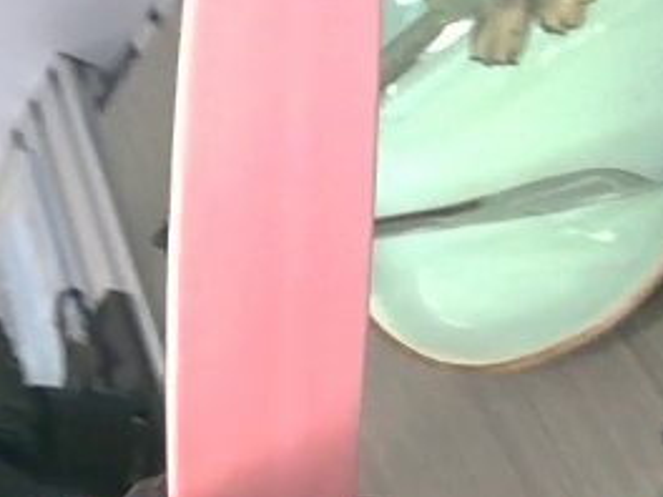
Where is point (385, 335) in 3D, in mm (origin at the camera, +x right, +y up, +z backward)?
(23, -38, -474)

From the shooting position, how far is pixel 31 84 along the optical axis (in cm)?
78.9

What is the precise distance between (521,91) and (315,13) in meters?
0.335

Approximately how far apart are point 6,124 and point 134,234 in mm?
208

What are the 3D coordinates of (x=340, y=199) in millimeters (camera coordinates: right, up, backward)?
(1, 5, -109)

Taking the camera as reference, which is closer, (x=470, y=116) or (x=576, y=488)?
(x=576, y=488)

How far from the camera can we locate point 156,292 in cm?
62.8

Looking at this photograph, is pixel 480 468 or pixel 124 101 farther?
pixel 124 101

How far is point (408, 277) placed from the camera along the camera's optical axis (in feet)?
1.471

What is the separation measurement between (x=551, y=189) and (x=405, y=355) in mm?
99

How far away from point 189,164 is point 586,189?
1.003ft

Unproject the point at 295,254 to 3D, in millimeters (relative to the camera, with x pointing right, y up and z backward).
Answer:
(-4, -1, -109)

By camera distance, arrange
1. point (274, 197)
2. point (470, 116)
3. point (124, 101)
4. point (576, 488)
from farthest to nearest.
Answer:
point (124, 101) → point (470, 116) → point (576, 488) → point (274, 197)

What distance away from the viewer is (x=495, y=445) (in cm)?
41.5

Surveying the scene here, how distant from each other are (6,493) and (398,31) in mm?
283

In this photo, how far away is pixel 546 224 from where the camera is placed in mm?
406

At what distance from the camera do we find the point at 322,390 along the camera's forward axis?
111 mm

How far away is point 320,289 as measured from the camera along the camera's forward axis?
4.31 inches

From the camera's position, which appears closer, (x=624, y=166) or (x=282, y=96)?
(x=282, y=96)

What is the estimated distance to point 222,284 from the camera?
0.109m

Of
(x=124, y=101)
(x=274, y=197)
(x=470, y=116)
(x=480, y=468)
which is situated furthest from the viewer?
(x=124, y=101)

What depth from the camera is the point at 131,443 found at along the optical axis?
0.569 metres

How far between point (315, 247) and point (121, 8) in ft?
2.291
